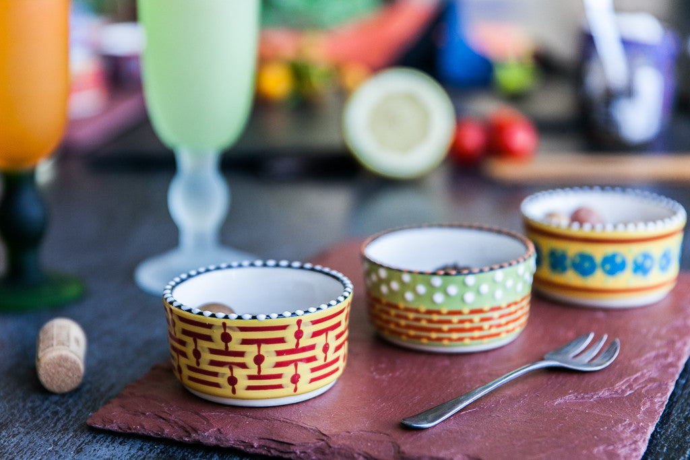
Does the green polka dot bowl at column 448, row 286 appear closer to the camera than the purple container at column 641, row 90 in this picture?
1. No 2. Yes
2.
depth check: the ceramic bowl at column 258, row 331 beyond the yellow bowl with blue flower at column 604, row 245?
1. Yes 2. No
2.
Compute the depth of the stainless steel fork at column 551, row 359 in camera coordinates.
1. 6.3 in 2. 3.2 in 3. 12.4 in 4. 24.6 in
4.
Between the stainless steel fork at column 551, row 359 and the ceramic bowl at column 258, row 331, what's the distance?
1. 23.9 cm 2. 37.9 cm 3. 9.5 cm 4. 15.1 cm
4.
